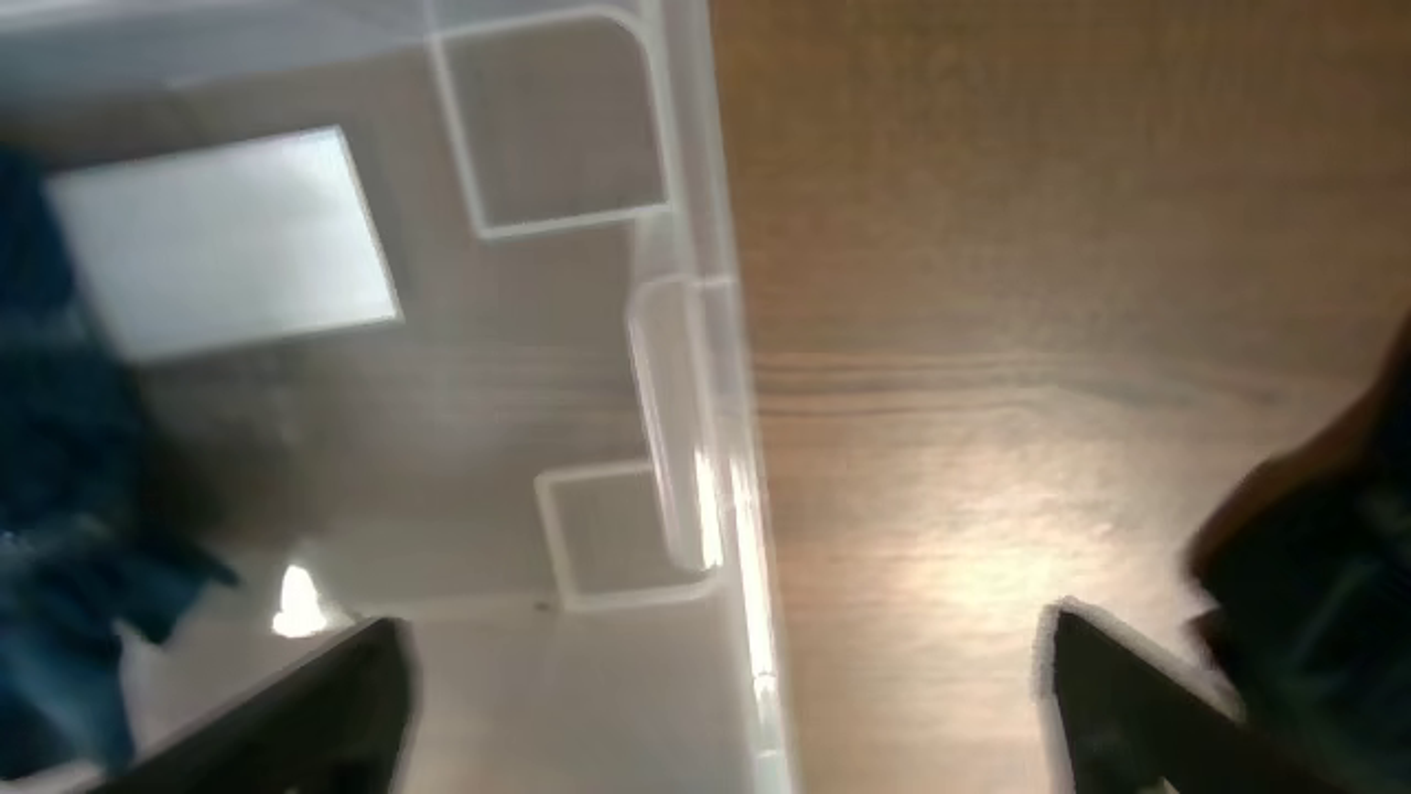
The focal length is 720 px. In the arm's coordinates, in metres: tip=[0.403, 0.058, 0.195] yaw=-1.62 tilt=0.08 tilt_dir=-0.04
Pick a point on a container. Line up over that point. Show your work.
Container: pixel (472, 462)
Where the gripper would land: (703, 308)
Offset right in the image ≈ -0.100 m
Offset up in the image ≈ -0.069 m
Image right, in the arm's axes = (cos(yaw), sin(yaw)) = (cos(-1.62), sin(-1.62)) = (-0.049, -0.999)
Image up, in the arm's axes = (-sin(yaw), cos(yaw)) = (0.999, -0.049)
Move = offset right * image right + offset up * image up = -0.100 * (-0.049, -0.999) + (-0.069) * (0.999, -0.049) = (-0.064, 0.103) m
Target = tip + move = (0.403, 0.058) + (-0.064, 0.103) = (0.339, 0.161) m
Length of the move = sqrt((-0.064)^2 + 0.103^2) = 0.121 m
Lined up to begin with (within 0.02 m)? 0.121 >= 0.02, so no
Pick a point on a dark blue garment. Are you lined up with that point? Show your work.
Dark blue garment: pixel (100, 570)
Where the gripper would land: (703, 308)
Offset right in the image ≈ -0.217 m
Offset up in the image ≈ -0.083 m
Image right, in the arm's axes = (cos(yaw), sin(yaw)) = (cos(-1.62), sin(-1.62)) = (-0.049, -0.999)
Image up, in the arm's axes = (-sin(yaw), cos(yaw)) = (0.999, -0.049)
Move = offset right * image right + offset up * image up = -0.217 * (-0.049, -0.999) + (-0.083) * (0.999, -0.049) = (-0.072, 0.221) m
Target = tip + move = (0.403, 0.058) + (-0.072, 0.221) = (0.331, 0.279) m
Length of the move = sqrt((-0.072)^2 + 0.221^2) = 0.232 m
Lined up (within 0.02 m)? 0.232 >= 0.02, so no
